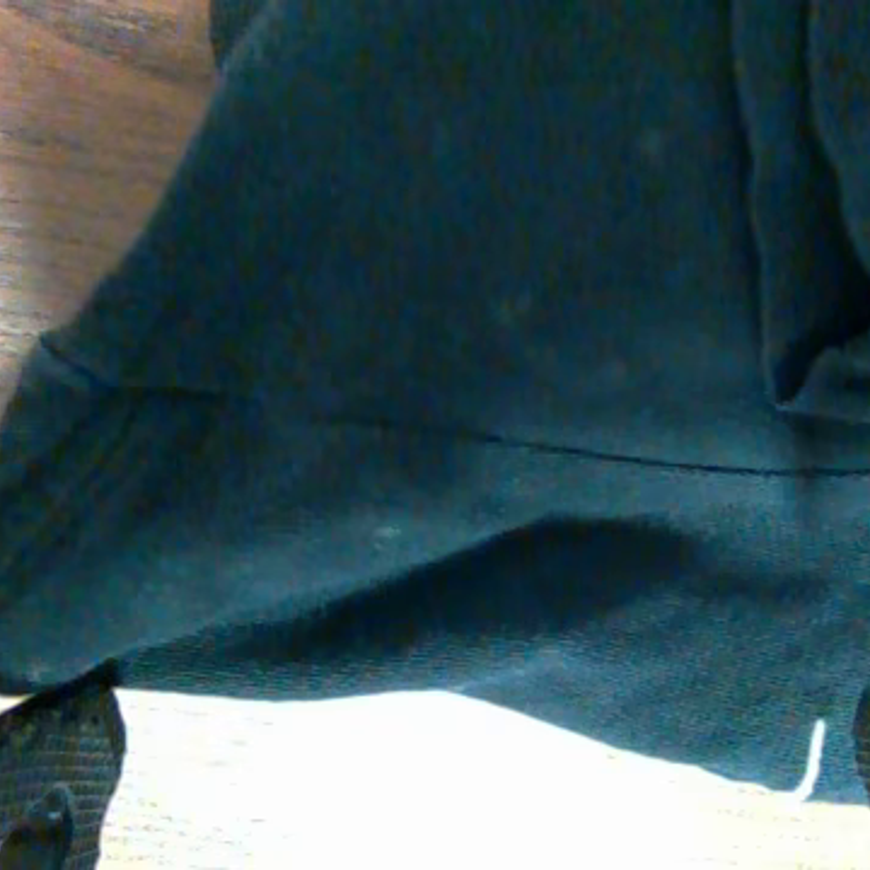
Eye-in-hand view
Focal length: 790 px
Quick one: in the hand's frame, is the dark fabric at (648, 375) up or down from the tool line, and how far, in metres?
Move the gripper 0.031 metres up.
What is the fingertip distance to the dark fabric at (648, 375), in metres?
Estimated at 0.051 metres.
